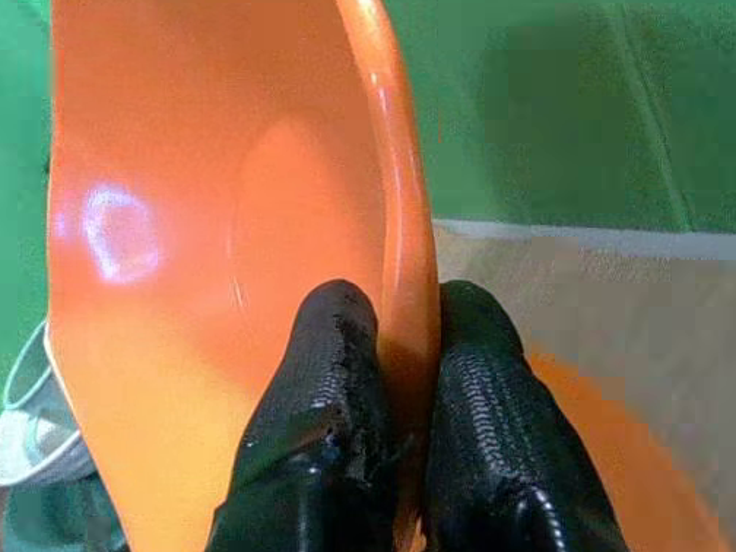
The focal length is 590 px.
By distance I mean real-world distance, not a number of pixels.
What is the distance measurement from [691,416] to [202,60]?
0.746ft

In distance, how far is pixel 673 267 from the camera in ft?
0.960

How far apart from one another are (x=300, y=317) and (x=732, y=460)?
0.701ft

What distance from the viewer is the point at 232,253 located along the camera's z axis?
0.653 feet

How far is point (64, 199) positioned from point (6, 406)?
26.9cm

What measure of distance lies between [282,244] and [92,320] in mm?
93

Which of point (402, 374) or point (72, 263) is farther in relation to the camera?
point (72, 263)

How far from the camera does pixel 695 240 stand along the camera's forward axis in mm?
289

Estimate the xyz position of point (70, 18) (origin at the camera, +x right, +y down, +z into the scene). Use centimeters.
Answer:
(-8.9, -7.7, 17.1)

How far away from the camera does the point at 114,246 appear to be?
0.705 ft

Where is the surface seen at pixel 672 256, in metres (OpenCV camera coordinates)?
(0.150, -0.010, 0.297)

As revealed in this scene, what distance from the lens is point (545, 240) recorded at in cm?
35.4

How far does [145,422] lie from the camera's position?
20.6cm

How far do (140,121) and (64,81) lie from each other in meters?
0.026

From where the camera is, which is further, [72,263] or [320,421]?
[72,263]

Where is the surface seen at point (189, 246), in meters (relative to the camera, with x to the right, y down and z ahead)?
(-0.064, -0.011, 0.209)

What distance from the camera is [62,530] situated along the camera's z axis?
418 mm

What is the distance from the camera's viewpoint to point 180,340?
212 millimetres

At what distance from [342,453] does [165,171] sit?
0.541 ft

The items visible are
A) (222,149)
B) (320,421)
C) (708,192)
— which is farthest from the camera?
(708,192)

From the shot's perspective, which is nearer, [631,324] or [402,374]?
[402,374]

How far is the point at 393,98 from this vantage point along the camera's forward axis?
7.4 centimetres

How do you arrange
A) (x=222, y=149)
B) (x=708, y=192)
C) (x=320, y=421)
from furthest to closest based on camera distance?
(x=708, y=192) → (x=222, y=149) → (x=320, y=421)
